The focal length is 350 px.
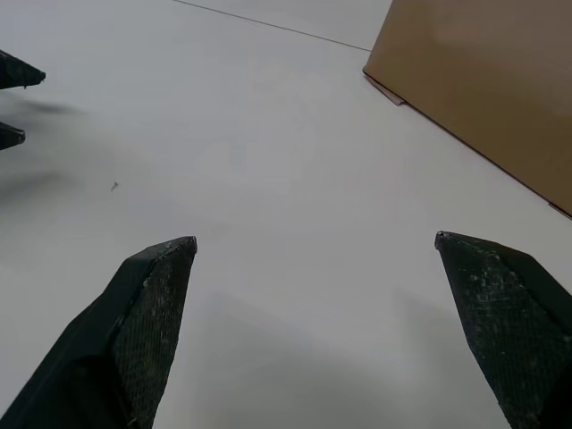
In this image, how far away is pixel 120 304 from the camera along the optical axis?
0.209 feet

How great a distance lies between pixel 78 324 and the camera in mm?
61

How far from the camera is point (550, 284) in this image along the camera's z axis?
6.7cm

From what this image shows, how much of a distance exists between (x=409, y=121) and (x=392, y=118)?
1.3 cm

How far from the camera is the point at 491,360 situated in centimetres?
7.5

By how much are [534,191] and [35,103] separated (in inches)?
12.57

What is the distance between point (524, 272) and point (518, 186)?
7.31 inches

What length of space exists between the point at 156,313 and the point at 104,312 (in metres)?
0.01

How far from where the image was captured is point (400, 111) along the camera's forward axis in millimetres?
273

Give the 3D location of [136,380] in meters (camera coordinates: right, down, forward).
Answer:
(-0.026, 0.030, 0.064)

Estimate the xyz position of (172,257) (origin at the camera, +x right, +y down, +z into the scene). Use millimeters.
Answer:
(-26, 11, 85)

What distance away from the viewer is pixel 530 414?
2.51 inches

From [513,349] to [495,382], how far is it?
1.1 centimetres

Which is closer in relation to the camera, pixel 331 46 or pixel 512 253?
pixel 512 253

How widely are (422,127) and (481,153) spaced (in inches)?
1.77

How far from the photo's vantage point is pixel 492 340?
0.07 metres

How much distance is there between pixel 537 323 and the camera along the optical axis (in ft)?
0.20

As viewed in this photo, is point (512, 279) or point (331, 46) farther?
point (331, 46)

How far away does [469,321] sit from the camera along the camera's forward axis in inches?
3.30

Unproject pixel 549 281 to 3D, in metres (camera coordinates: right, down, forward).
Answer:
(0.052, 0.013, 0.068)
